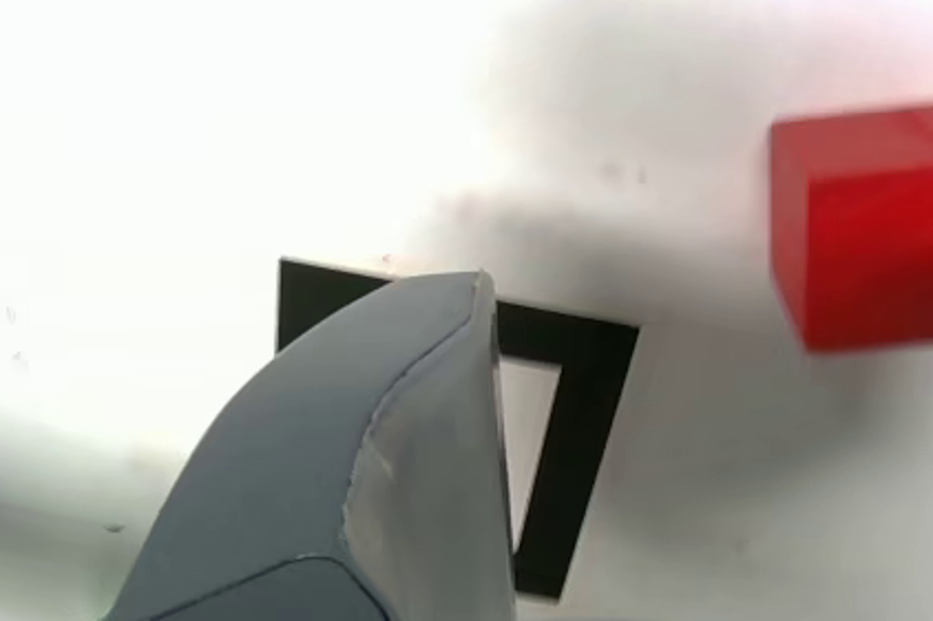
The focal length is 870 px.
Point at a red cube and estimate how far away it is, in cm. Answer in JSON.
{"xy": [894, 204], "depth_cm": 16.5}
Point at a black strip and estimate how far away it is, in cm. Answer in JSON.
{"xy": [589, 348], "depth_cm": 23.3}
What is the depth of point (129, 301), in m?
0.240
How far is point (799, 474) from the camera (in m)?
0.248
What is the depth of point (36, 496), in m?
0.282
